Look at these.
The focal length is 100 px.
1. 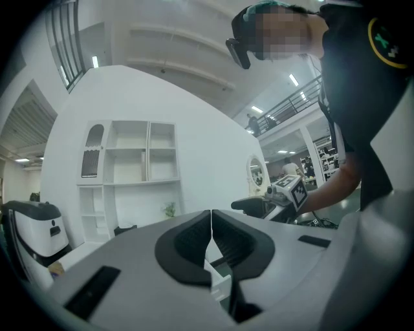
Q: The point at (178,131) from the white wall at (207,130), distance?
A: Approximately 0.51 metres
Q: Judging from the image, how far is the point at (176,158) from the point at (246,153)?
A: Approximately 1.50 metres
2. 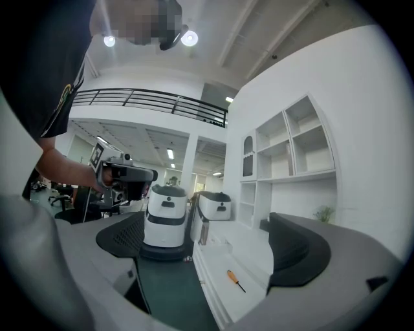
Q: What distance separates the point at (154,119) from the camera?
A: Approximately 2.00 metres
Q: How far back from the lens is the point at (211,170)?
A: Approximately 6.22 metres
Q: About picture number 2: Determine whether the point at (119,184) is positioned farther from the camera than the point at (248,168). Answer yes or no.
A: No
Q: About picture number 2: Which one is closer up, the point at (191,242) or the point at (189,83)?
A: The point at (191,242)
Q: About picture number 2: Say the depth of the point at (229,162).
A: Approximately 2.14 metres
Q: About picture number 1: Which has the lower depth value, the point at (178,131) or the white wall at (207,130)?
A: The point at (178,131)
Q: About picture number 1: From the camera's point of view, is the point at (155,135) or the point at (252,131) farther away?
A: The point at (252,131)
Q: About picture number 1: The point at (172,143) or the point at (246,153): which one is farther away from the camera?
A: The point at (246,153)
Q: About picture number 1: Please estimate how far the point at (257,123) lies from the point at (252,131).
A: Approximately 0.52 metres
